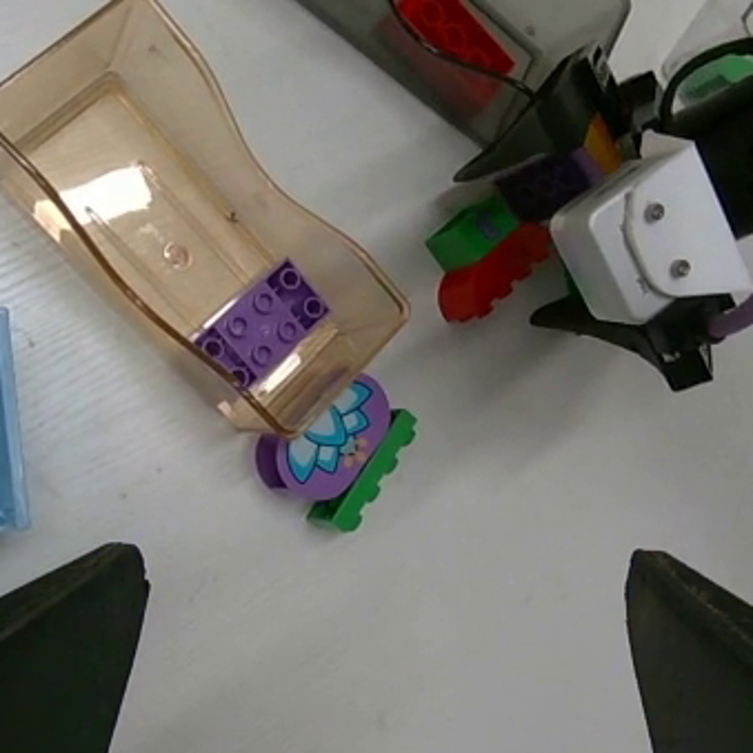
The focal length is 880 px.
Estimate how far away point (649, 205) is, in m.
0.273
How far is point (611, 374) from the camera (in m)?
0.503
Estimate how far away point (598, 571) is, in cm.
50.1
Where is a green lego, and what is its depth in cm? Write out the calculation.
Location: (343, 516)
Edge pixels: (329, 526), (416, 422)
Size in the image = √((416 − 329)² + (526 − 422)²) = 136 px
Real size ≈ 6.4 cm
Depth = focal length × real size ÷ size in the image = 880 × 6.4 ÷ 136 = 41.4 cm
